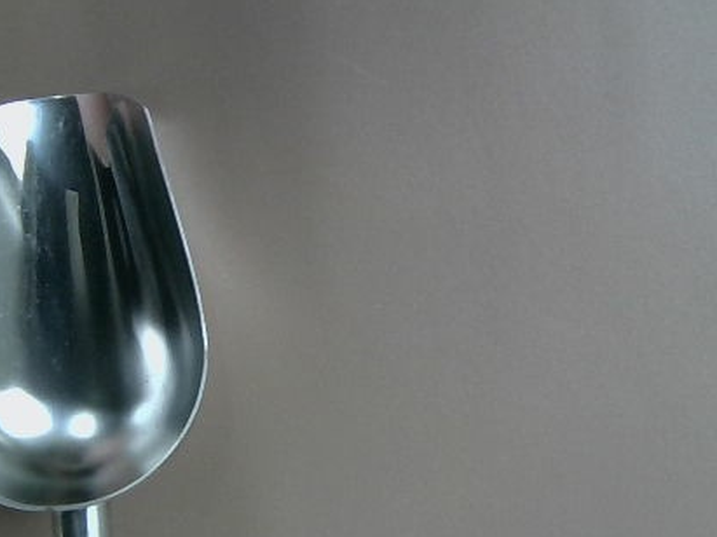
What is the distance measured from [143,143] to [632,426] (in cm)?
21.0

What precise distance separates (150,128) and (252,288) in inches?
2.68

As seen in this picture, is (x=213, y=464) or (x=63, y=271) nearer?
(x=63, y=271)

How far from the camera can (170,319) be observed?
0.937 ft

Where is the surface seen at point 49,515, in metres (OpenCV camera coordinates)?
(-0.118, 0.095, 0.304)

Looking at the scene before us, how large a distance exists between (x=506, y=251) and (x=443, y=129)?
0.168ft

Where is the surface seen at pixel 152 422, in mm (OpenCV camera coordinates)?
(-73, 54, 282)

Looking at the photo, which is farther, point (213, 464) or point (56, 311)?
point (213, 464)

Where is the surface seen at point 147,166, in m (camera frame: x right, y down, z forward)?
(-0.075, -0.036, 0.291)

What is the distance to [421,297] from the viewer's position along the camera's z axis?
0.998 ft

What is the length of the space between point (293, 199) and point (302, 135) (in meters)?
0.02

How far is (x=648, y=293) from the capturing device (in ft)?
1.00

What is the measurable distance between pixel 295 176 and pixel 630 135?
0.412ft

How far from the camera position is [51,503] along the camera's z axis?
0.876 ft

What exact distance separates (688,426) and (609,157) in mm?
107

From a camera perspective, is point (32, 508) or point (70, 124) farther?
point (70, 124)

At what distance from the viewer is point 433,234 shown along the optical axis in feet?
1.00

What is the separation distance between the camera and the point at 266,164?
0.30 m

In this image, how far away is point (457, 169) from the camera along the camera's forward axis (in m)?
0.30

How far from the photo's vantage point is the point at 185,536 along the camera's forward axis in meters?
0.30

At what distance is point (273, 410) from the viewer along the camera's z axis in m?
0.30
